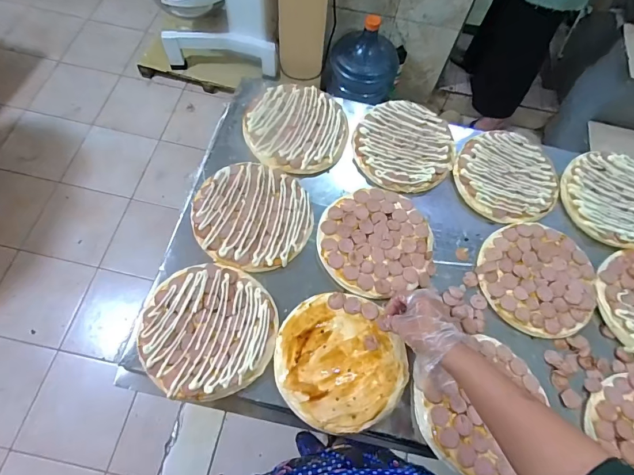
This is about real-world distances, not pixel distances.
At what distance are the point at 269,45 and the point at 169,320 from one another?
1.464 meters

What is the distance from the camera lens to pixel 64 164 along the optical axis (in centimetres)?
167.0

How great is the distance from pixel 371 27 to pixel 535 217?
3.492ft

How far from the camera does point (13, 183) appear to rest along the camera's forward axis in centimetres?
160.6

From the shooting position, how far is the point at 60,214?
61.92 inches

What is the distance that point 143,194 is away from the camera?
1.627 meters

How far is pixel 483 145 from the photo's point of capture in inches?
29.24

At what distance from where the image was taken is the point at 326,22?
150.2 centimetres

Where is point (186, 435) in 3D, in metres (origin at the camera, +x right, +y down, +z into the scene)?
(-0.426, 0.649, 1.239)

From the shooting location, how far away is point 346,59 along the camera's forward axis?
1537 millimetres

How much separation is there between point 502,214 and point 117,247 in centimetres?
141.0

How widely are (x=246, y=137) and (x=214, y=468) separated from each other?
1.069 metres

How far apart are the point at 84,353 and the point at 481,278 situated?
53.07 inches

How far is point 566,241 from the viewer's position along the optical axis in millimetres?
677

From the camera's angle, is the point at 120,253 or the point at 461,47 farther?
the point at 461,47

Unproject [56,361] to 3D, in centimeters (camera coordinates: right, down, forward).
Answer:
(-90.7, 43.3, 132.0)

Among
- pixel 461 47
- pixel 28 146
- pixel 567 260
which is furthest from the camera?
pixel 461 47

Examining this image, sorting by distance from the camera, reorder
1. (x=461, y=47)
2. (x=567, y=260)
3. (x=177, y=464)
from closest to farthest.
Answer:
1. (x=567, y=260)
2. (x=177, y=464)
3. (x=461, y=47)

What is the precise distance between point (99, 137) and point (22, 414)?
1.152m

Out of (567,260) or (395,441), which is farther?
(567,260)

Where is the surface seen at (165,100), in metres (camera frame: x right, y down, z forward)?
(-0.736, -0.665, 1.840)

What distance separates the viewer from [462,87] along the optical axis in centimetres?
183.5

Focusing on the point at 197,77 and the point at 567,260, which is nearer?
the point at 567,260
